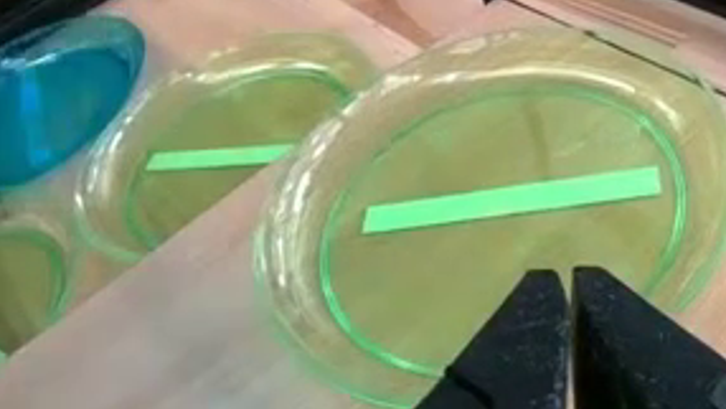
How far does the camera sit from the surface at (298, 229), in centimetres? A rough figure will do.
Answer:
30
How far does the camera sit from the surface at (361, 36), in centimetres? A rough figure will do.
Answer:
46
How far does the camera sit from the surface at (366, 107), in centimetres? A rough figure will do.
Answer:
33
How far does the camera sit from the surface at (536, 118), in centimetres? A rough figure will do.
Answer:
29
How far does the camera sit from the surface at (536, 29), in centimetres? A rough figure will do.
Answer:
33
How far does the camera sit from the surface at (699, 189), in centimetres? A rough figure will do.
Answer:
24
